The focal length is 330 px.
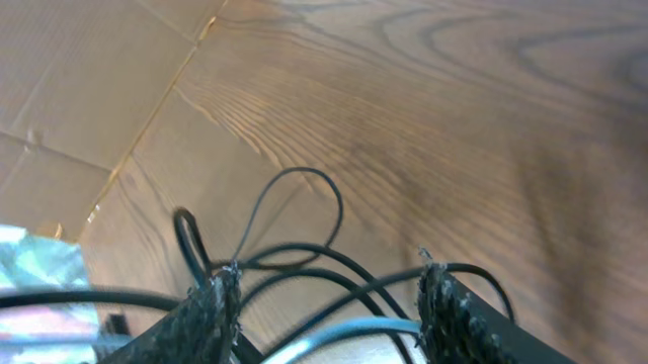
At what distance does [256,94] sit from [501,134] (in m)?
0.412

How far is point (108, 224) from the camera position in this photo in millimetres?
752

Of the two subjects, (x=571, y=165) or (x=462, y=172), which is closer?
(x=571, y=165)

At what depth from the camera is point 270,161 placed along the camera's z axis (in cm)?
50.3

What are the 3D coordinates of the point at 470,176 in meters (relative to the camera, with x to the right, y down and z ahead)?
(0.147, -0.004, 0.323)

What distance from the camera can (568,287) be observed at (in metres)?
0.250

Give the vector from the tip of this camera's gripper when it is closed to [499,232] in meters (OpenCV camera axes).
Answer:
(0.159, 0.011, 0.196)

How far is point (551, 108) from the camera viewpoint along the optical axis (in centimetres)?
30.2

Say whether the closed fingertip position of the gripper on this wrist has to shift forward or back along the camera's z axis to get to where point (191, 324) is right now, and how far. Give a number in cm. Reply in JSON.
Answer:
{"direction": "back", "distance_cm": 2.5}

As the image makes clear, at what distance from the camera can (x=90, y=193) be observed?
2.664 feet

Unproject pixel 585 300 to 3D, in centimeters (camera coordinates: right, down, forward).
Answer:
(19.7, 9.0, 24.2)

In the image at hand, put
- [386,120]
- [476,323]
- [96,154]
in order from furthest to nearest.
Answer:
[96,154], [386,120], [476,323]

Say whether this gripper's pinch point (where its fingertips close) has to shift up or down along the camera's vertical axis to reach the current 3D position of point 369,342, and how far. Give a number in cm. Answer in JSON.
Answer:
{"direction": "down", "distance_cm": 12.5}

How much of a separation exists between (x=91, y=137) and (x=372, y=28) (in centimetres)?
68.5

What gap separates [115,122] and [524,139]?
0.837 metres

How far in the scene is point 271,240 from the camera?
44.4 centimetres

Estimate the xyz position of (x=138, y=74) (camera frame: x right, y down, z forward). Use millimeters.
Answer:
(-431, -250, 769)

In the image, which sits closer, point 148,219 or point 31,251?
point 148,219

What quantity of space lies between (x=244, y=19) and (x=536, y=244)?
27.65 inches

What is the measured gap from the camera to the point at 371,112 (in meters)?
0.423

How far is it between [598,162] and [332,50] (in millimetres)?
375

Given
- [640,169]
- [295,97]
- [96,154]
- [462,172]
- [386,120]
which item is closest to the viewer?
[640,169]

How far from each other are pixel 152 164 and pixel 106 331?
341 millimetres

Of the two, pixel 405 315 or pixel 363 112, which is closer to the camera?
pixel 405 315

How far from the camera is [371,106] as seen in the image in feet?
1.400

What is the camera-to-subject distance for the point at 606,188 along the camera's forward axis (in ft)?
0.846

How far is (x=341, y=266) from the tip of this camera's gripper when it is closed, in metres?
0.283
